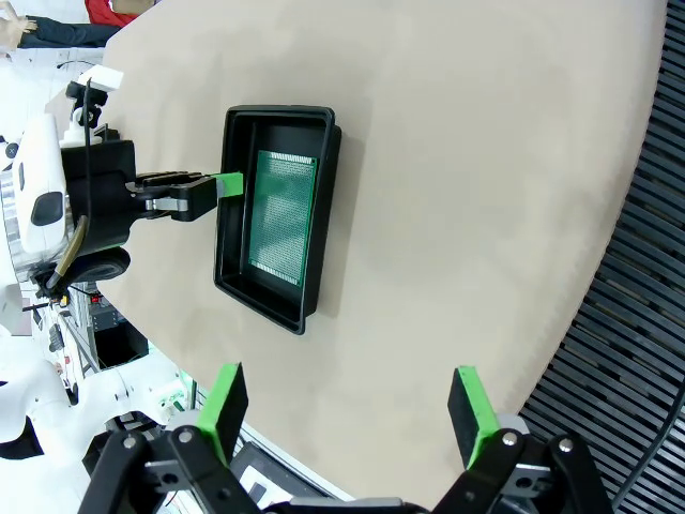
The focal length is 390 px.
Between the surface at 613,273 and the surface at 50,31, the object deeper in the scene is the surface at 50,31.
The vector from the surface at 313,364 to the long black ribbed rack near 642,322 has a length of 28.8 cm.
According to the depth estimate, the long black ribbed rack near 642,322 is 17.0 cm from the camera.
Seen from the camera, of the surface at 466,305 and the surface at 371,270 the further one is the surface at 371,270.
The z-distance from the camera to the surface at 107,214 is 24.6 cm.
